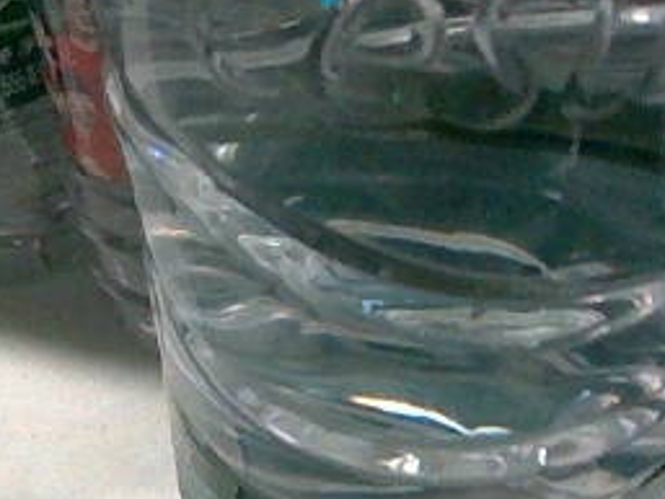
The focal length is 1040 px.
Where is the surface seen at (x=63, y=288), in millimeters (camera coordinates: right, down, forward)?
(-73, 10, 272)

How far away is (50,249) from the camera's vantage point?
26.6cm

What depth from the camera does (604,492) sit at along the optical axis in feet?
0.300

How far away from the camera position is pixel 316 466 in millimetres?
90

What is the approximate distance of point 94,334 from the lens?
262 millimetres

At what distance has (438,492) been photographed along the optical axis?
0.088m

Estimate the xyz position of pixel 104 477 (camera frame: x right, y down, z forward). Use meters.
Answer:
(-0.052, 0.052, 0.232)

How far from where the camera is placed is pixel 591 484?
0.090 m

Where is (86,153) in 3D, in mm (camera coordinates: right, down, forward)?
(-50, -20, 205)

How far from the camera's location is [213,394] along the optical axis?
9.2cm

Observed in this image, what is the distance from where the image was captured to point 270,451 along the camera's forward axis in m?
0.091

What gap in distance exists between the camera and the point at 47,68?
0.196 metres
